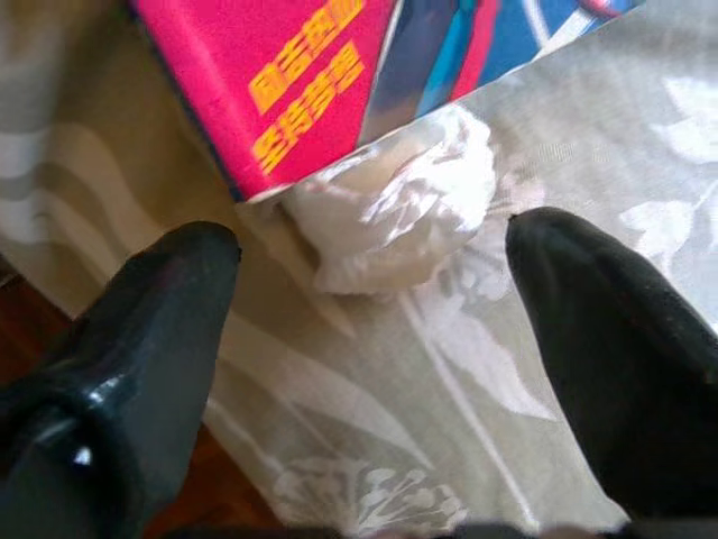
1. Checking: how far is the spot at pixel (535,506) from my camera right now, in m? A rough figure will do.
I'd estimate 0.15 metres.
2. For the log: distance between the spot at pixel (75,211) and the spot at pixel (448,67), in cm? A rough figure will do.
Straight line: 9 centimetres.
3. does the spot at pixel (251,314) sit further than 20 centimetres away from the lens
No.
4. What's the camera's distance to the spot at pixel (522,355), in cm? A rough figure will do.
13 centimetres.
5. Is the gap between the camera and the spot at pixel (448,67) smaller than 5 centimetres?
No.
